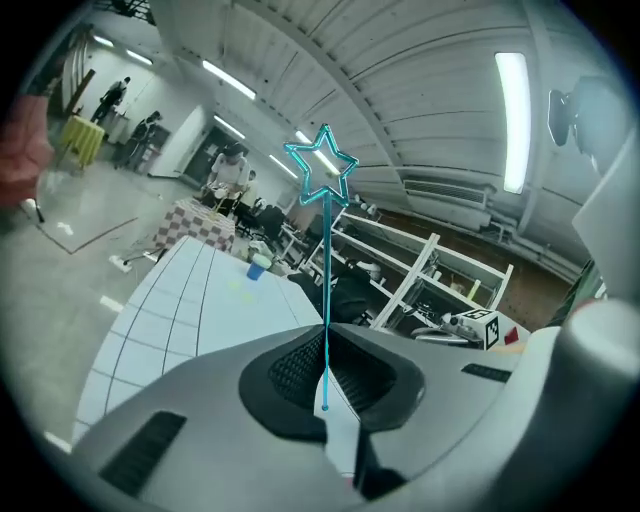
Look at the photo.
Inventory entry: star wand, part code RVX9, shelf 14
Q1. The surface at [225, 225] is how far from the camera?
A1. 1.43 m

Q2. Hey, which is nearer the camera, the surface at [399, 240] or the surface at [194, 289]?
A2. the surface at [194, 289]

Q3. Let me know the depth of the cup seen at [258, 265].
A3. 0.55 m

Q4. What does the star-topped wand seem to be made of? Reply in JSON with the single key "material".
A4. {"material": "plastic"}

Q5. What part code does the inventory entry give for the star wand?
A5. RVX9

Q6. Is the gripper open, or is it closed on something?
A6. Closed on something

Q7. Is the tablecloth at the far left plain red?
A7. No, it's yellow

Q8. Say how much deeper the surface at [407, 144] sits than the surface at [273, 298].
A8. 1.19 m

